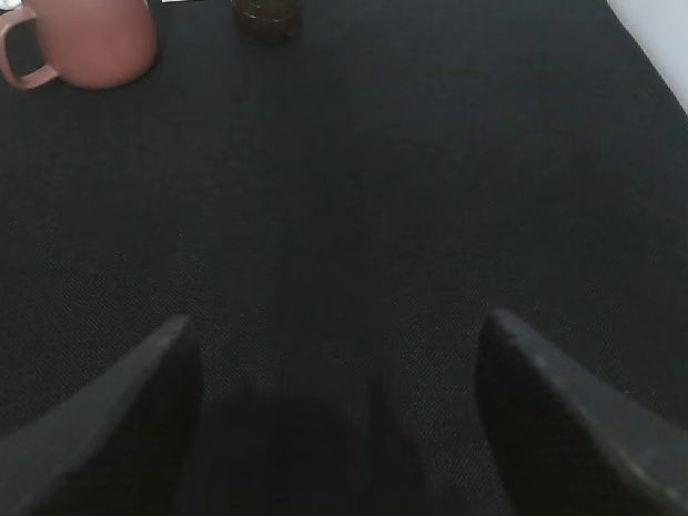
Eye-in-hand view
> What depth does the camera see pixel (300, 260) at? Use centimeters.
approx. 33 centimeters
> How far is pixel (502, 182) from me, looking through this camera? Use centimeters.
approx. 37 centimeters
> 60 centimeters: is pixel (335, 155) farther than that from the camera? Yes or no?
no
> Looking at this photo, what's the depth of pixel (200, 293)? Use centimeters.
approx. 31 centimeters
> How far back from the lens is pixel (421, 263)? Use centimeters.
approx. 33 centimeters
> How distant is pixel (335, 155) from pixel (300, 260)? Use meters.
approx. 0.09 meters
